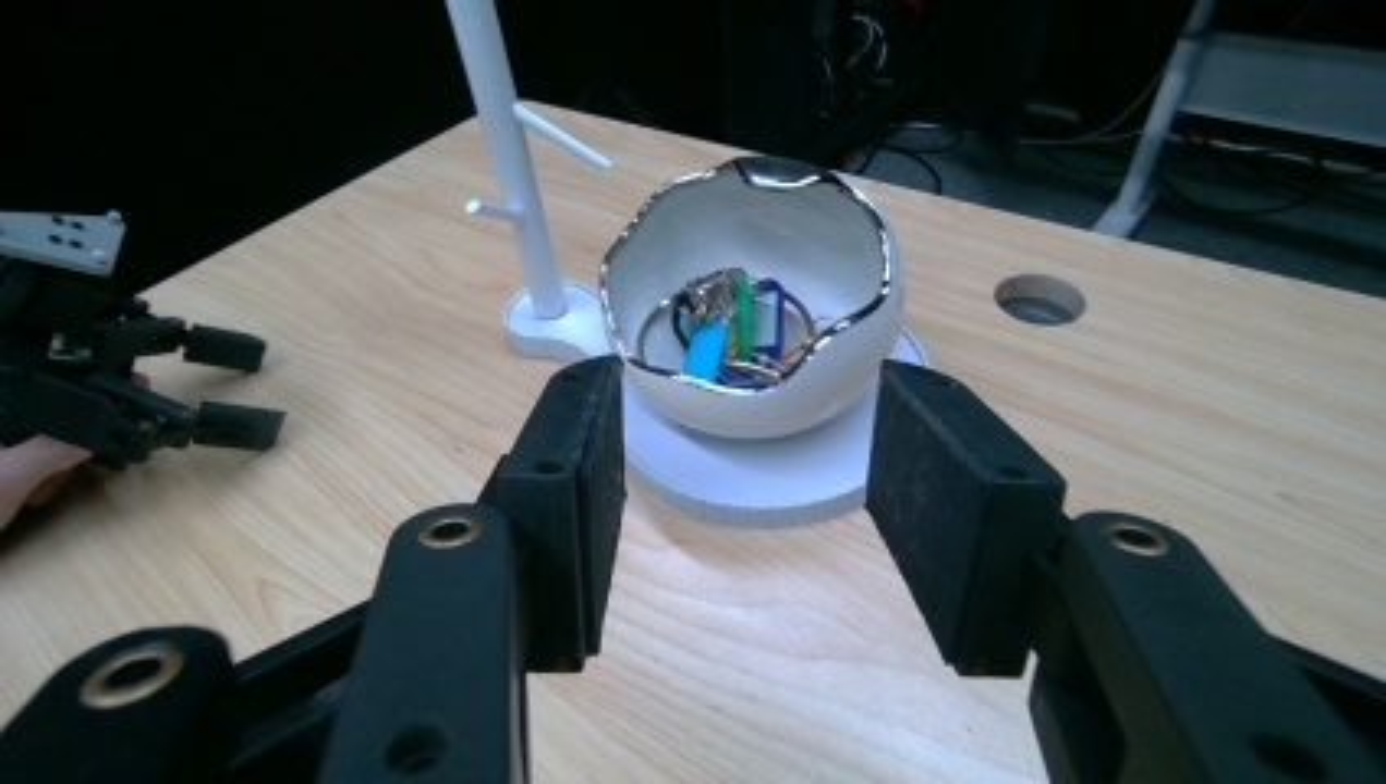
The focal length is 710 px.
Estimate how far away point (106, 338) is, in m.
0.368
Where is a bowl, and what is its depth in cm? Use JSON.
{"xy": [753, 279], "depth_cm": 37.8}
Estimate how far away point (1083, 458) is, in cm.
32.9
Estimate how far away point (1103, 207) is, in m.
1.575
